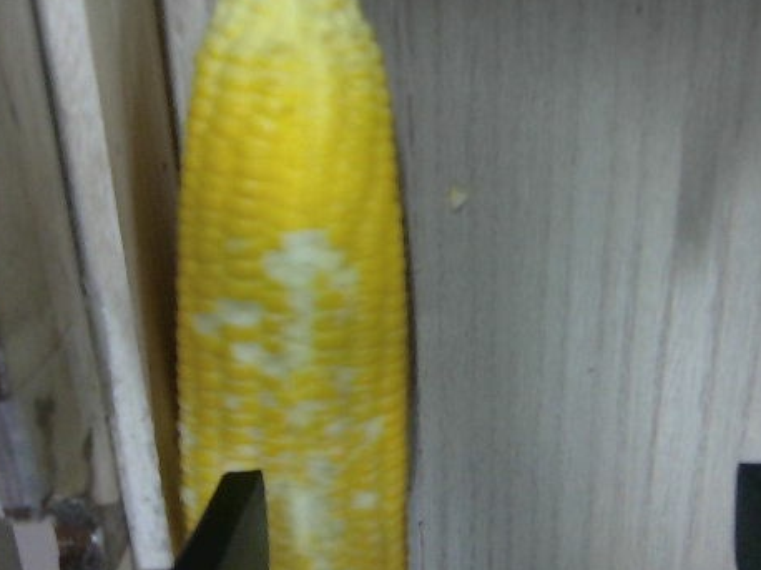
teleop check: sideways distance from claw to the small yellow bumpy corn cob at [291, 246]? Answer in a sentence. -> For the fingers to line up with the small yellow bumpy corn cob at [291, 246], the hand should shift 4.8 cm to the left.
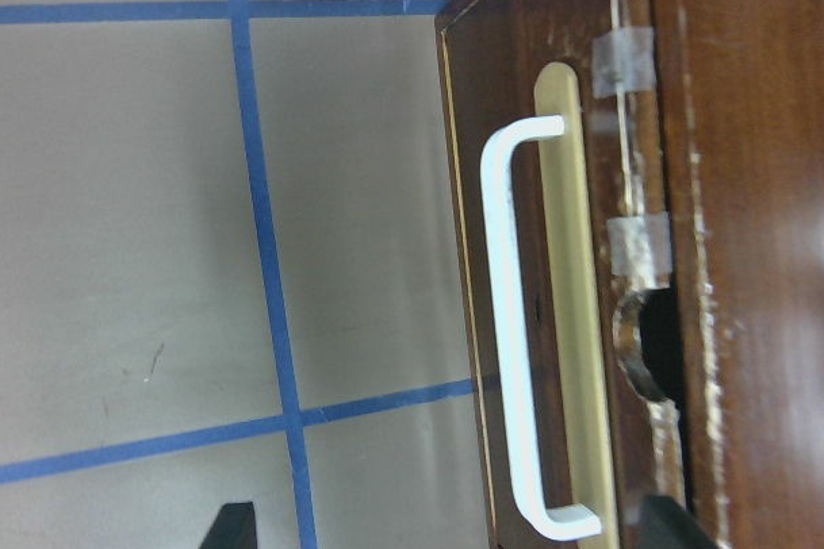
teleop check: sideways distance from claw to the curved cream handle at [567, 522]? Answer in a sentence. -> For the fingers to line up with the curved cream handle at [567, 522], the hand should shift 5.5 cm to the right.
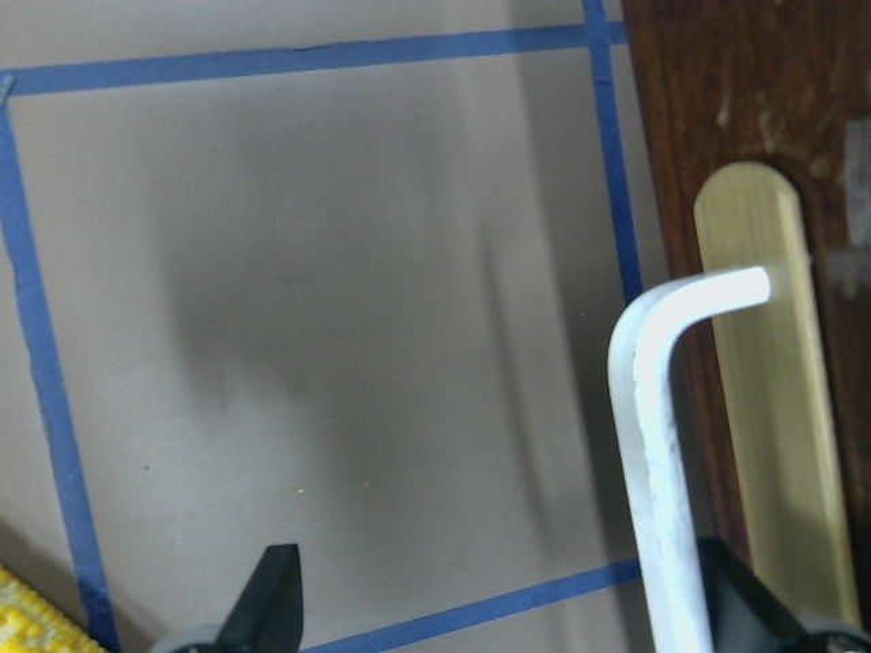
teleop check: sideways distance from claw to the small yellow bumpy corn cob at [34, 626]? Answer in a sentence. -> For the fingers to line up with the small yellow bumpy corn cob at [34, 626], the hand should shift 15.8 cm to the left.
